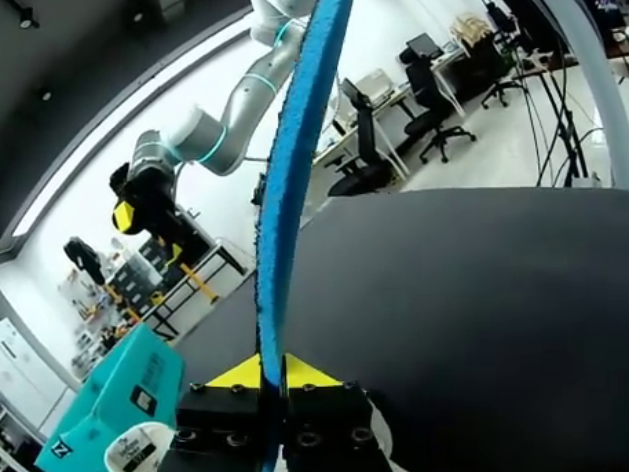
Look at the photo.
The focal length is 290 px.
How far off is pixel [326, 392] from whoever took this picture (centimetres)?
8.4 centimetres
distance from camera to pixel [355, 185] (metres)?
2.308 metres
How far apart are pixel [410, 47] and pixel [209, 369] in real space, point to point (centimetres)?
342.5 centimetres
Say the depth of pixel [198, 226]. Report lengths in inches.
113.1 inches
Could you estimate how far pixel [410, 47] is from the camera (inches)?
103.1 inches
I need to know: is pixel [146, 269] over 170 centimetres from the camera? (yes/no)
yes
